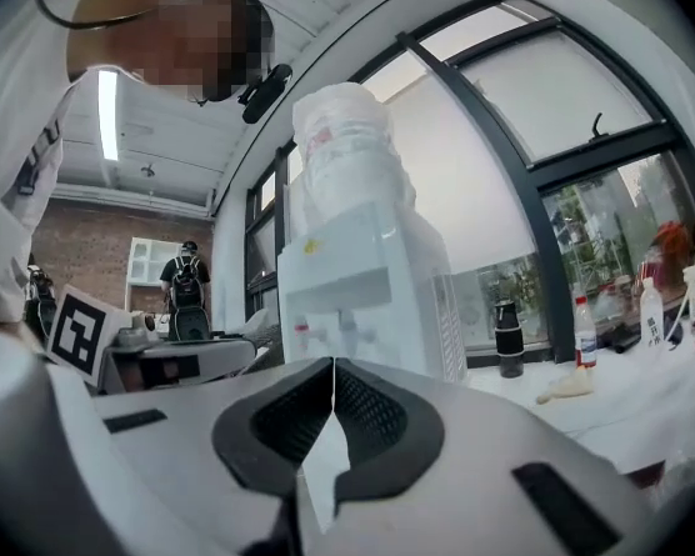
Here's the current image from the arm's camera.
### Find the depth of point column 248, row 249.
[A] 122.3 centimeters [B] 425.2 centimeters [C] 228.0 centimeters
C

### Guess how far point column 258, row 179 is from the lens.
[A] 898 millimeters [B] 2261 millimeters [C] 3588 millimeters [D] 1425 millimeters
B

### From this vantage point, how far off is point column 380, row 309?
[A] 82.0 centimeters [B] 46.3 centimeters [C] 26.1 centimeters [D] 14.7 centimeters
C

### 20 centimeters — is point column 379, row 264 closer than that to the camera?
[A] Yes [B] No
B

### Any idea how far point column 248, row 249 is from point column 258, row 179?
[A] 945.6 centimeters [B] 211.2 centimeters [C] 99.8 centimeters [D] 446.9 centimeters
C

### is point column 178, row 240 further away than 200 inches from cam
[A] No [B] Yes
A

